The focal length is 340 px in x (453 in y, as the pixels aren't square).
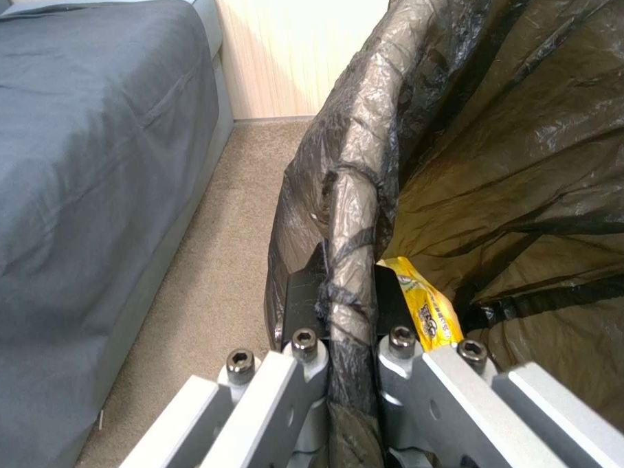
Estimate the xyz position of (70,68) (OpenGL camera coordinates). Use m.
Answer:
(-0.392, 0.202, -0.537)

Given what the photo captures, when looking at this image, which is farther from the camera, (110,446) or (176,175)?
(176,175)

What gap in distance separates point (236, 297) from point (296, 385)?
0.569 m

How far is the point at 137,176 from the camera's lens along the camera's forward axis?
0.518 metres

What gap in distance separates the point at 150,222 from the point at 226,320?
0.183 metres

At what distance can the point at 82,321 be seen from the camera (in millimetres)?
421

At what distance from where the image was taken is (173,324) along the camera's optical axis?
0.619 meters

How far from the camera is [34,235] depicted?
0.367 meters

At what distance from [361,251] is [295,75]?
86.5 centimetres

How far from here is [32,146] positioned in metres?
0.403

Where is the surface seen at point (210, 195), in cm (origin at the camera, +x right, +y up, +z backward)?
(-25.0, 7.1, -82.7)

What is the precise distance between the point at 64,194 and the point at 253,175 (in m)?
0.480

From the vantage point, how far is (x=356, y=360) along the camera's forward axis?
0.328 feet

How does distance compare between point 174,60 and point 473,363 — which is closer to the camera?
point 473,363

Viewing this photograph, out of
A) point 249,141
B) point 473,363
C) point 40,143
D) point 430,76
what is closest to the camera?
point 473,363

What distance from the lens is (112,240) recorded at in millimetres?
469

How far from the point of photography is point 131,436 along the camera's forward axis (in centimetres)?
51.0
